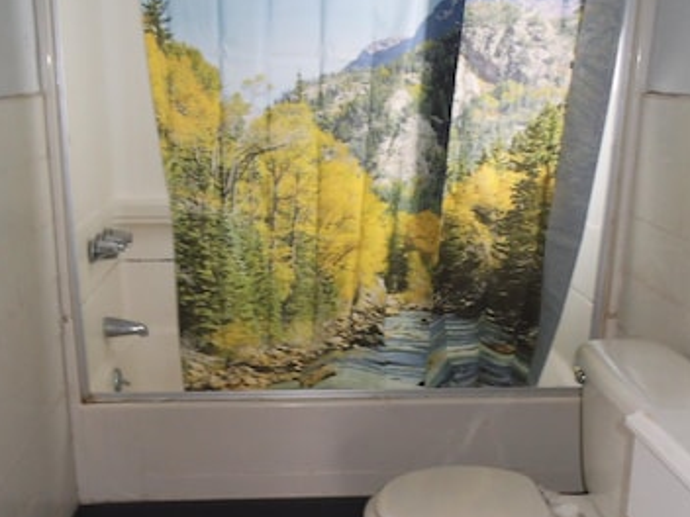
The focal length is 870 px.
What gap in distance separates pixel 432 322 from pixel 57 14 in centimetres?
129

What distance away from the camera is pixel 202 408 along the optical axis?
2.48 meters

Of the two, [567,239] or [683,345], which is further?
[567,239]

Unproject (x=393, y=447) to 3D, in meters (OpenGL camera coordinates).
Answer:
(0.14, -0.56, -2.54)

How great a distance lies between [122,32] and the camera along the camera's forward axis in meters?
2.30

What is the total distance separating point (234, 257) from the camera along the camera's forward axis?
2369mm

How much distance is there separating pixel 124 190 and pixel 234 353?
0.56m

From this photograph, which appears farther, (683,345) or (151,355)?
(151,355)

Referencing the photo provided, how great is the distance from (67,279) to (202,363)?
0.44 m

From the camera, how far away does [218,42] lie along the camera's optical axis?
2.23m

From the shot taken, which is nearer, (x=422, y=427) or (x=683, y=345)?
(x=683, y=345)

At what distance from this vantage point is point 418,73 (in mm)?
2287

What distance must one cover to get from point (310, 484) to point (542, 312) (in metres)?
0.85

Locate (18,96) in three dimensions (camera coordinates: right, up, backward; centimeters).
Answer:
(-77, 38, -206)

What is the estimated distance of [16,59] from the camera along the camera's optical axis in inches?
80.6

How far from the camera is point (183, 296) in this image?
2.41 m

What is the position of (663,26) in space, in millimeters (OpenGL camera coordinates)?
(806, 584, -2285)

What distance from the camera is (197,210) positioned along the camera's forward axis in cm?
233

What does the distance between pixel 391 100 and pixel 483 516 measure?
3.57ft

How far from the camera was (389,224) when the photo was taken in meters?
2.39

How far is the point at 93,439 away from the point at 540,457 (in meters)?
1.33
